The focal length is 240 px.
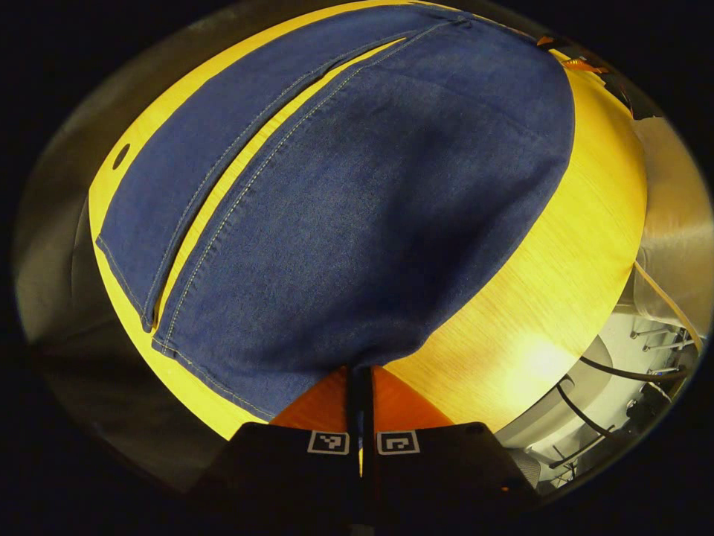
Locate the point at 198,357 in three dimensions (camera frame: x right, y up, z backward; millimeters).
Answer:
(-124, -78, -143)

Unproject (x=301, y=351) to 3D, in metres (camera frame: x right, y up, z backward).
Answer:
(-0.034, -0.058, -0.134)

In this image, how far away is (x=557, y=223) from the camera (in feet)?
0.368

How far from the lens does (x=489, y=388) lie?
121 mm

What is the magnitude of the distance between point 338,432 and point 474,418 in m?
0.119

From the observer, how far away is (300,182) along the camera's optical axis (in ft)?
0.431

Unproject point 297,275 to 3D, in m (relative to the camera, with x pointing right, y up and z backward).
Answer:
(-0.034, -0.004, -0.133)

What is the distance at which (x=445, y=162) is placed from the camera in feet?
0.387

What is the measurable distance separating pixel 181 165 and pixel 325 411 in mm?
234

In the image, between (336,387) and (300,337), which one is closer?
(336,387)

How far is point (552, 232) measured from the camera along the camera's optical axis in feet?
0.371

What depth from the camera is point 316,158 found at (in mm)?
129

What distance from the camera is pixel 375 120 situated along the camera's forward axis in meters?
0.123

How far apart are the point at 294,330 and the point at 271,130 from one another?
16.0 centimetres

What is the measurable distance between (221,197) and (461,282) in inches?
6.79

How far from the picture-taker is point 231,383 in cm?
14.1

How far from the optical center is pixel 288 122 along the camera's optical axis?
0.432 feet

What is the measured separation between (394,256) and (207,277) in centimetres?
12.5
